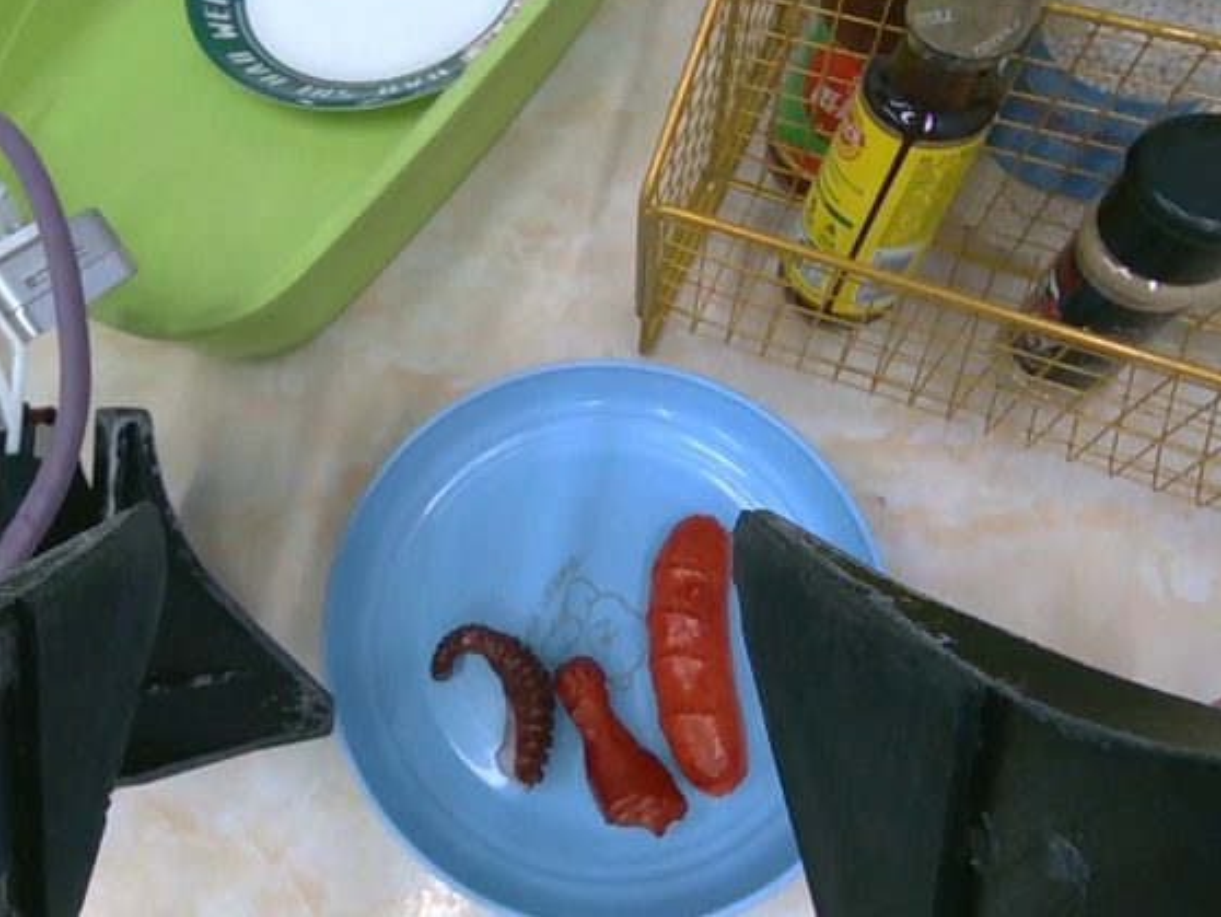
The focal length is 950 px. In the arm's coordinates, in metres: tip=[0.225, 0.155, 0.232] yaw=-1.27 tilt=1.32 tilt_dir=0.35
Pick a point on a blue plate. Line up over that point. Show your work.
Blue plate: pixel (526, 502)
Where the gripper would land: (550, 708)
Gap right in the image ≈ -0.008 m
Gap up in the image ≈ 0.080 m
Image right, in the arm's axes = (cos(yaw), sin(yaw)) = (cos(-1.27), sin(-1.27)) = (0.296, -0.955)
Image up, in the arm's axes = (-sin(yaw), cos(yaw)) = (0.955, 0.296)
Move = gap right · image right + gap up · image up = -0.008 · (0.296, -0.955) + 0.080 · (0.955, 0.296) = (0.074, 0.031) m
Goal = tip + move = (0.225, 0.155) + (0.074, 0.031) = (0.299, 0.186) m
Distance to move = √(0.074² + 0.031²) = 0.080 m
Lined up already (within 0.02 m)? 0.080 ≥ 0.02, so no
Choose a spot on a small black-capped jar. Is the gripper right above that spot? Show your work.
Small black-capped jar: pixel (1208, 195)
Where the gripper would land: (550, 708)
Gap right in the image ≈ 0.181 m
Gap up in the image ≈ 0.103 m
Image right, in the arm's axes = (cos(yaw), sin(yaw)) = (cos(-1.27), sin(-1.27)) = (0.296, -0.955)
Image up, in the arm's axes = (-sin(yaw), cos(yaw)) = (0.955, 0.296)
Move = gap right · image right + gap up · image up = 0.181 · (0.296, -0.955) + 0.103 · (0.955, 0.296) = (0.152, -0.142) m
Goal = tip + move = (0.225, 0.155) + (0.152, -0.142) = (0.377, 0.013) m
Distance to move = √(0.152² + (-0.142)²) = 0.208 m
Lined up (within 0.02 m)? 0.208 ≥ 0.02, so no
